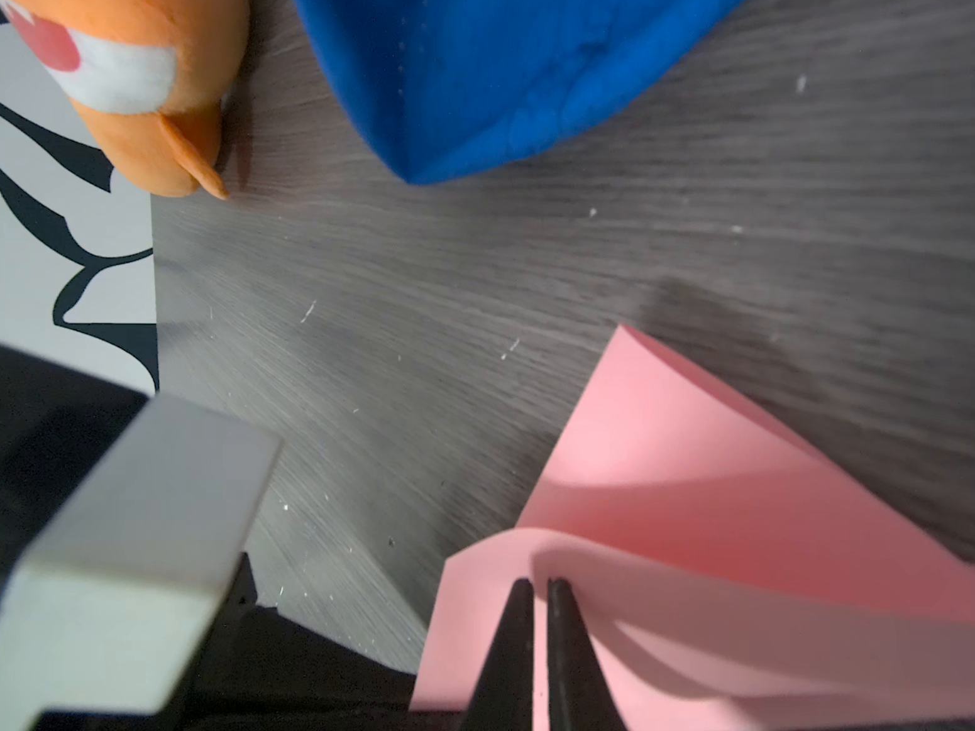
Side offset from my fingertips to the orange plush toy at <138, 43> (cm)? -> Close to 17.3 cm left.
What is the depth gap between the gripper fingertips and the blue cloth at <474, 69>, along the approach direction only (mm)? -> Approx. 39 mm.
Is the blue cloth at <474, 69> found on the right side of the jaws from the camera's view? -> No.
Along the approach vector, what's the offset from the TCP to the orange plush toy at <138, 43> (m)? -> Approximately 0.162 m.
